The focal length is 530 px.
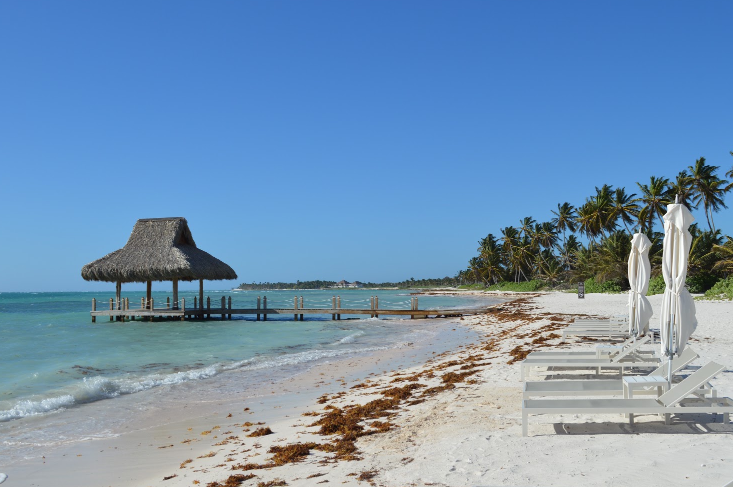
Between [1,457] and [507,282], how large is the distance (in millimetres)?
72160

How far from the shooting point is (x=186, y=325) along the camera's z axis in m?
28.2

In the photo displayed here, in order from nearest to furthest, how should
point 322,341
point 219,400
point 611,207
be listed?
point 219,400 → point 322,341 → point 611,207

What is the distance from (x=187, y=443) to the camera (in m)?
6.64

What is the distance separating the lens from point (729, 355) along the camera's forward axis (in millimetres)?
9218

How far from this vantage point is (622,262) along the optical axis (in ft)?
128

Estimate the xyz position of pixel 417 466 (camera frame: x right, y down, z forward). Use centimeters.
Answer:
(45, 194, 458)

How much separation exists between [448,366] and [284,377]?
362cm

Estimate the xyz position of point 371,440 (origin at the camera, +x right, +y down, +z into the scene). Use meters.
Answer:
(0.06, 2.12, 5.70)

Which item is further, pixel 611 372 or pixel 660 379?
pixel 611 372

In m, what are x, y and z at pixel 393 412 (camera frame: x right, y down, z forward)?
(0.36, 2.24, 7.00)

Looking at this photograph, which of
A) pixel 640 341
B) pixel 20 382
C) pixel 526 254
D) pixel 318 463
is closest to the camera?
pixel 318 463

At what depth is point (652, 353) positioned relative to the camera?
8.68 m

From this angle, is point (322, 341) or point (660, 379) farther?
point (322, 341)

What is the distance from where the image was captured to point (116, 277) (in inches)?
1171

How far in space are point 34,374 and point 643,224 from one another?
4328 centimetres

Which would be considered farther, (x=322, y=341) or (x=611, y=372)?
(x=322, y=341)

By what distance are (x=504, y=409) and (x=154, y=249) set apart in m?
27.7

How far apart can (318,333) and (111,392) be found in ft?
43.8

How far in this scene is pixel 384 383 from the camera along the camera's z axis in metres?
9.71

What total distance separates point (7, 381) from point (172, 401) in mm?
5186

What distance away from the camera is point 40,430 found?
770 centimetres

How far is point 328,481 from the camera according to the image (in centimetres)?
443
